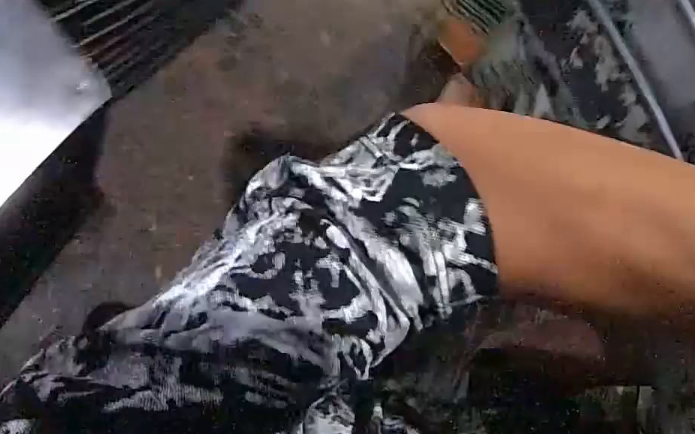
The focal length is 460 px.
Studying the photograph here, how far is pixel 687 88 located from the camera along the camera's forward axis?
172 mm

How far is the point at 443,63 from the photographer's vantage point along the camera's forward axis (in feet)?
7.105

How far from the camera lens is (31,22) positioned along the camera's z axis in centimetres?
49.8

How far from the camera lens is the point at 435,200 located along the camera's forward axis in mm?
146

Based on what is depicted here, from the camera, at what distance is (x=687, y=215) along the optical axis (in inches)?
4.05

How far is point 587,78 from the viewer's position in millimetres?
232

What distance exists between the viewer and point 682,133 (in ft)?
0.579
